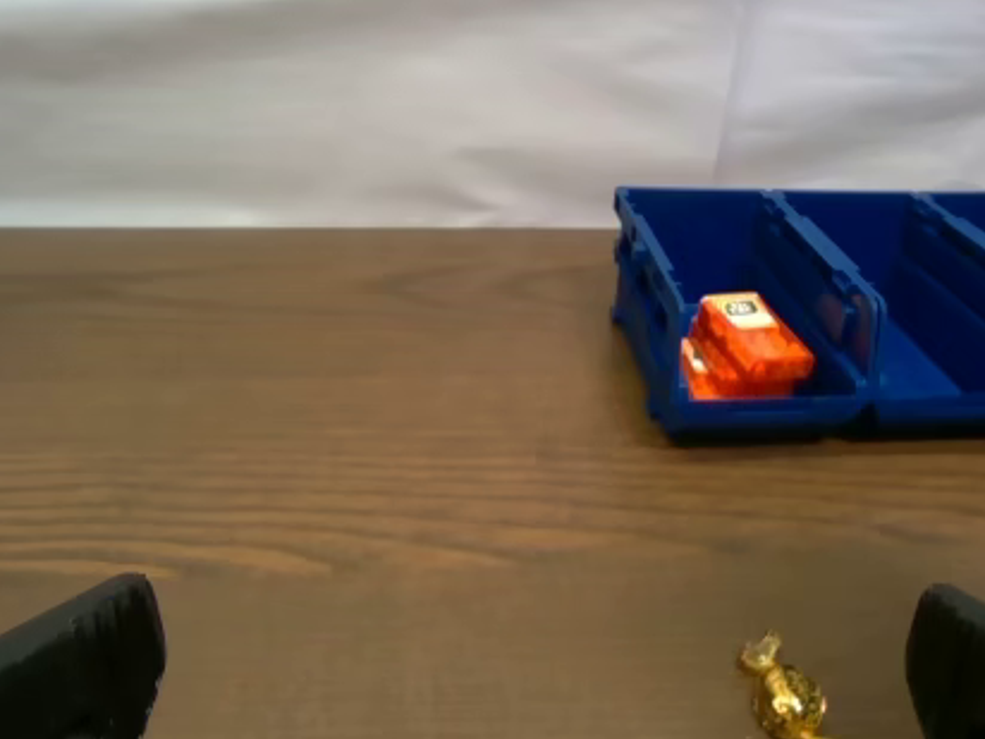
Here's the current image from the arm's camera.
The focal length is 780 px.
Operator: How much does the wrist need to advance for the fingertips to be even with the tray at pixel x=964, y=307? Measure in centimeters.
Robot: around 34.4 cm
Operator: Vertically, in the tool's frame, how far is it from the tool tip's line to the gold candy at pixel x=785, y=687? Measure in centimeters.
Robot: 15.1 cm down
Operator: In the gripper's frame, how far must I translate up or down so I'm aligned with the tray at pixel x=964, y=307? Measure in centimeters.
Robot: 10.2 cm down
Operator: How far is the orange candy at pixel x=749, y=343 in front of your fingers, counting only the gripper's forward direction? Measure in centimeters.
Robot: around 28.8 cm
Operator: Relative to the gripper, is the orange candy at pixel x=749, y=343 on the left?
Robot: nope
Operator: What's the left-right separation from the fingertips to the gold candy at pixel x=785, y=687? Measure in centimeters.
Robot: 8.4 cm right
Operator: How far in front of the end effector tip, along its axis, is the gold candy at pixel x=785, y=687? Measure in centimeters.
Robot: around 12.0 cm
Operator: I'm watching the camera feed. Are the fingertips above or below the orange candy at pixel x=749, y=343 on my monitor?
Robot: below
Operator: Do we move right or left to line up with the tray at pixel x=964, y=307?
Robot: right
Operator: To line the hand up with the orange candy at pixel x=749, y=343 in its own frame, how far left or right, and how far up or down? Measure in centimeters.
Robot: 9.8 cm right, then 10.1 cm down
